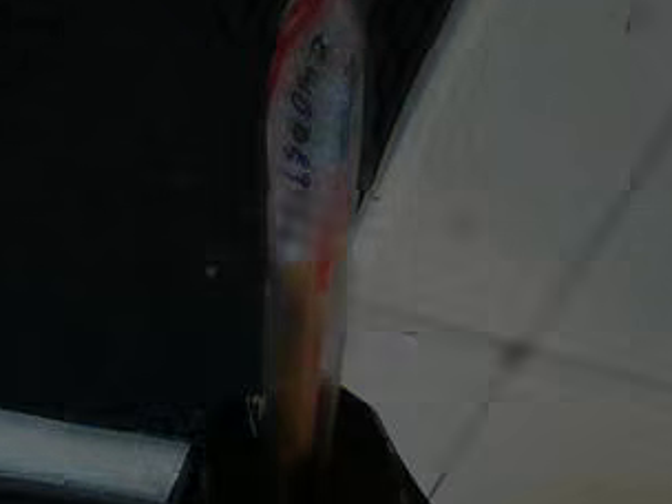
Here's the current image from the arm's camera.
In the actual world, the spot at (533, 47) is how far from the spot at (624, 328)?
Approximately 27.6 centimetres
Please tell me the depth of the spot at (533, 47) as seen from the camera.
Approximately 68.7 centimetres
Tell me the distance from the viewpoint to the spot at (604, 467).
Approximately 89.1 centimetres
